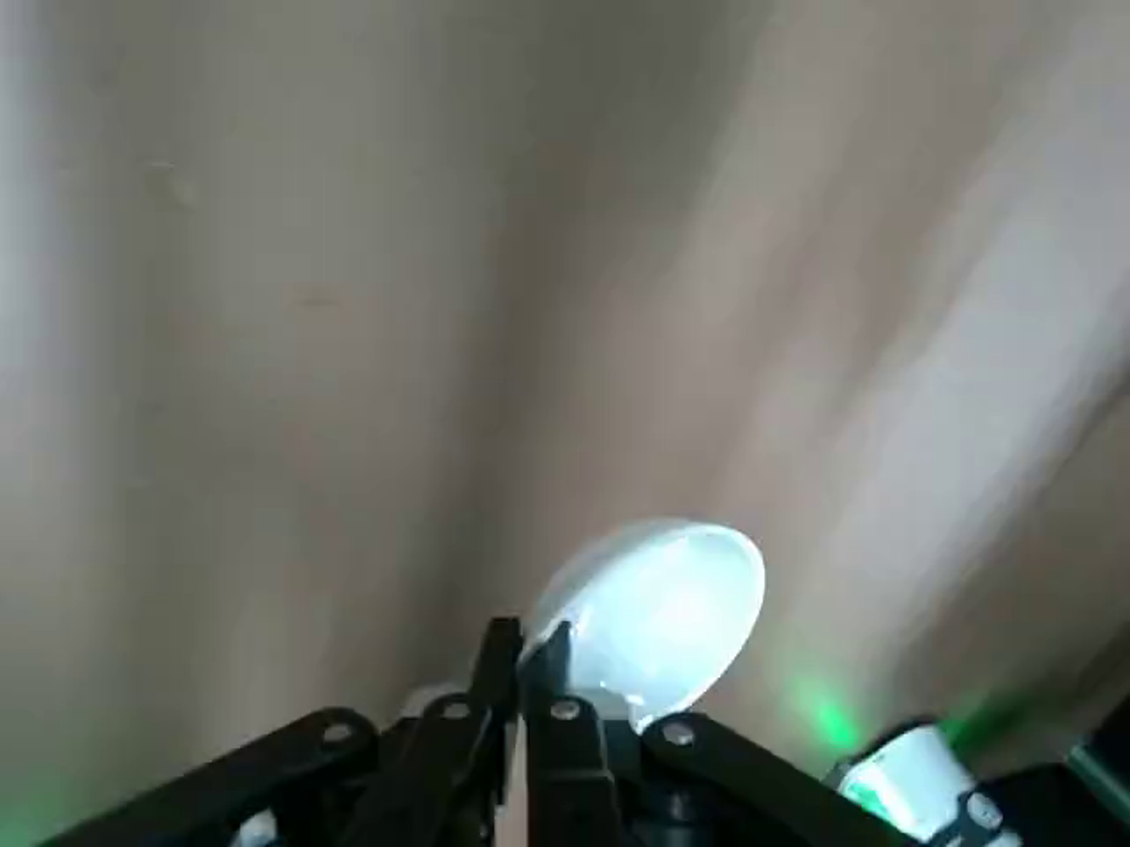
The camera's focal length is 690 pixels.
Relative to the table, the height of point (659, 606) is 22.6 centimeters.
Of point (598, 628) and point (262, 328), point (262, 328) is lower.
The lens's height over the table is 32.2 centimeters.
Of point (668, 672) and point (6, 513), point (6, 513) is lower.
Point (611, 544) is 22.3 centimeters above the table.
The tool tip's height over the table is 22.6 centimeters.
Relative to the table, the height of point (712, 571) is 22.7 centimeters.
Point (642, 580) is 22.4 centimeters above the table.
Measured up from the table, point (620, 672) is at 22.7 centimeters.
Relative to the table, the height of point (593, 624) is 22.4 centimeters.
